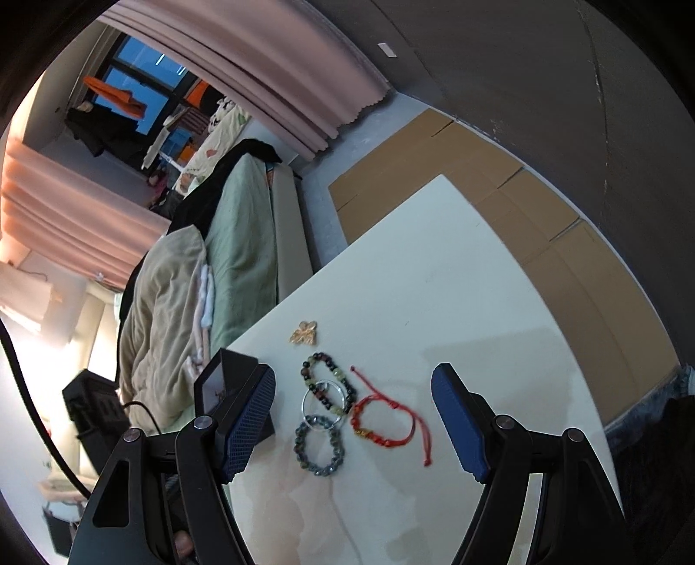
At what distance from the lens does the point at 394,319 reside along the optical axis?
23.1 cm

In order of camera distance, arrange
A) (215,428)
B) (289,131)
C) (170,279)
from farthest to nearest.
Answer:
(289,131) → (170,279) → (215,428)

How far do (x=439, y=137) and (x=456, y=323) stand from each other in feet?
3.34

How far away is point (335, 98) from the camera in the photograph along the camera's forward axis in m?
1.20

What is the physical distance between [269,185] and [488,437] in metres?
1.21

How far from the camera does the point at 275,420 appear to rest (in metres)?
0.28

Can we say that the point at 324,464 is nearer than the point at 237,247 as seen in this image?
Yes

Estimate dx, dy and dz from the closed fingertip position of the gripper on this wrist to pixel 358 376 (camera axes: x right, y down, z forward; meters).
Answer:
(0.005, 0.033, 0.105)

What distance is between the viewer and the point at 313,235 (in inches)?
47.70

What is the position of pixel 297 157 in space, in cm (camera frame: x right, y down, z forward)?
(-34.0, -90.1, 151.4)

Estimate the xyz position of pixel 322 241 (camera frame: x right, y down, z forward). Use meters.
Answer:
(-0.125, -0.251, 1.145)

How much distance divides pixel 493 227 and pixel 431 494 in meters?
0.69

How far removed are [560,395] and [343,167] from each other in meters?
1.39

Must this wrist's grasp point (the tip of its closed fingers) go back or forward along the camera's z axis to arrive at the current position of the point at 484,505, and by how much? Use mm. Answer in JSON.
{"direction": "back", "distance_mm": 85}

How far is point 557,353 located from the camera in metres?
0.13

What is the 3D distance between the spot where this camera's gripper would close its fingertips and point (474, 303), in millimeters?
112

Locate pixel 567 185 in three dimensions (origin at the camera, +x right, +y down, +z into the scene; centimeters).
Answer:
(55.5, -29.3, 47.2)

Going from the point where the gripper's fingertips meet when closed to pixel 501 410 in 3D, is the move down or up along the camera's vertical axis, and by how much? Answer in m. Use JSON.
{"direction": "down", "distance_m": 0.036}

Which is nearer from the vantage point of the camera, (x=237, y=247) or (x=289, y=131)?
(x=237, y=247)

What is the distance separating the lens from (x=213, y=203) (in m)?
0.96

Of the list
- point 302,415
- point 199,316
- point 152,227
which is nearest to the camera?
point 302,415

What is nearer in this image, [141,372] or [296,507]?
[296,507]

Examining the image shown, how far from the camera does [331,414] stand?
0.782ft

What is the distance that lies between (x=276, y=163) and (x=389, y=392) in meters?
1.41

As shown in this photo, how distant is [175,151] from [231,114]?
38.70 inches

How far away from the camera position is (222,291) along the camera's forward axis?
57.0cm

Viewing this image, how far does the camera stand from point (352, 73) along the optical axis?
3.490ft
